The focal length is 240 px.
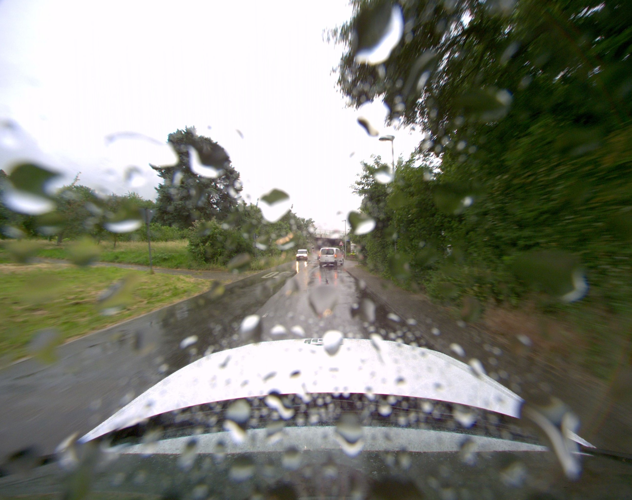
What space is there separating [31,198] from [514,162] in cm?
3557

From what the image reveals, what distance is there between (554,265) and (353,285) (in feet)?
23.1

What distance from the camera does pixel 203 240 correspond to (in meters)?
17.6

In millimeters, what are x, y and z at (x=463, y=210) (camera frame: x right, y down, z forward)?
(3235, -862, 5362)

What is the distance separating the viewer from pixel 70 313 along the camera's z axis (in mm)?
5505

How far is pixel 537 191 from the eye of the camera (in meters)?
3.62

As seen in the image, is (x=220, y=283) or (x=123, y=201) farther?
(x=123, y=201)

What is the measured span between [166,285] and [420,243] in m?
9.43

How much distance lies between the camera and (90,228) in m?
21.9

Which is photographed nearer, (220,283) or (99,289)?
(99,289)

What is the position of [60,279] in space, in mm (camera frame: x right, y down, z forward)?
(-9716, 1136, 8827)

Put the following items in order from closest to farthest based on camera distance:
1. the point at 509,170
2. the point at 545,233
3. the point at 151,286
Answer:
the point at 545,233
the point at 509,170
the point at 151,286

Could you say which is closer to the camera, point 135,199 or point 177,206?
point 177,206

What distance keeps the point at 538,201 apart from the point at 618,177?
98 centimetres

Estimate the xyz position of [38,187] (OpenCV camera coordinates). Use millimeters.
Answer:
(-31600, -6721, 26484)

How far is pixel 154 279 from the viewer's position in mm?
9389

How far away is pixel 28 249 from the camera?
23.5m

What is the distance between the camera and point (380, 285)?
8.99 metres

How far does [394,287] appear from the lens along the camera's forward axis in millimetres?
8370

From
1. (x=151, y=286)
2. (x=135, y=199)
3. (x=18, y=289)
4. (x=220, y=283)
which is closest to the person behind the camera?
(x=18, y=289)

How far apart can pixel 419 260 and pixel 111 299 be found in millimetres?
9117

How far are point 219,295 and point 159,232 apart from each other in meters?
36.8

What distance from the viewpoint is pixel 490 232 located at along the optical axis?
4610 millimetres
